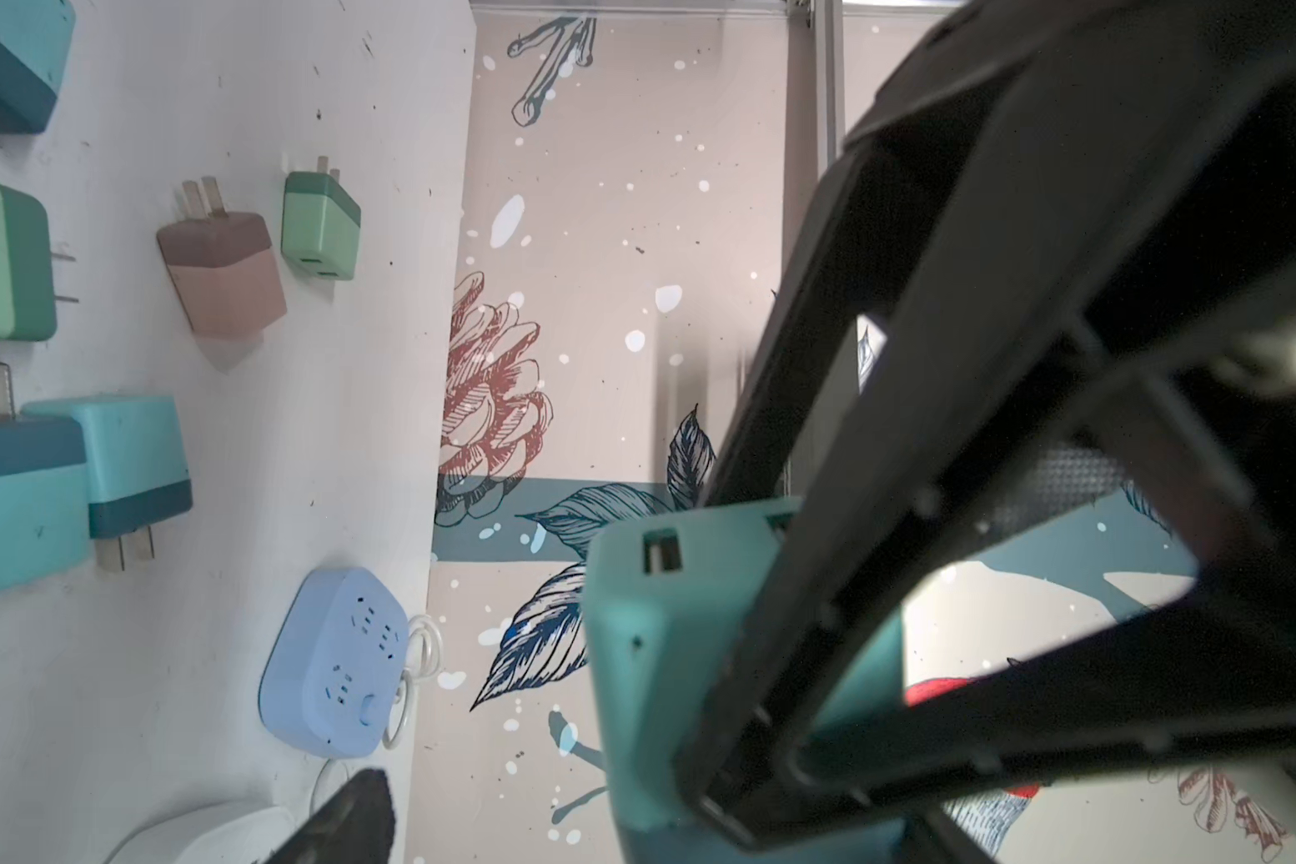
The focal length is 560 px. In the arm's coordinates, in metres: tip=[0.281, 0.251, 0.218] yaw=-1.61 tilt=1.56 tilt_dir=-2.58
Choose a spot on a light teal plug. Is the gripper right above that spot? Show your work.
Light teal plug: pixel (318, 207)
Where the gripper would land: left of the picture
Gap right in the picture: about 0.217 m
Gap up in the picture: about -0.201 m
Picture right, in the arm's axes = (cos(yaw), sin(yaw)) = (cos(-1.61), sin(-1.61)) = (-0.039, -0.999)
Picture up, in the arm's axes = (-sin(yaw), cos(yaw)) = (0.999, -0.039)
Move = gap right * picture right + gap up * picture up = 0.217 * (-0.039, -0.999) + (-0.201) * (0.999, -0.039) = (-0.209, -0.209) m
Goal = tip + move = (0.281, 0.251) + (-0.209, -0.209) = (0.072, 0.042) m
Distance to move = sqrt((-0.209)^2 + (-0.209)^2) = 0.296 m
Lined up (within 0.02 m)? 0.296 >= 0.02, so no
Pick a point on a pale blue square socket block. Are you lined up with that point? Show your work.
Pale blue square socket block: pixel (335, 665)
Where the gripper would land: left of the picture
Gap right in the picture: about -0.028 m (as if seen from straight overhead; perspective puts the point's pixel right of the landing spot)
Gap up in the picture: about -0.250 m
Picture right, in the arm's axes = (cos(yaw), sin(yaw)) = (cos(-1.61), sin(-1.61)) = (-0.039, -0.999)
Picture up, in the arm's axes = (-sin(yaw), cos(yaw)) = (0.999, -0.039)
Move = gap right * picture right + gap up * picture up = -0.028 * (-0.039, -0.999) + (-0.250) * (0.999, -0.039) = (-0.249, 0.038) m
Goal = tip + move = (0.281, 0.251) + (-0.249, 0.038) = (0.032, 0.289) m
Distance to move = sqrt((-0.249)^2 + 0.038^2) = 0.252 m
Lined up (within 0.02 m)? 0.252 >= 0.02, so no
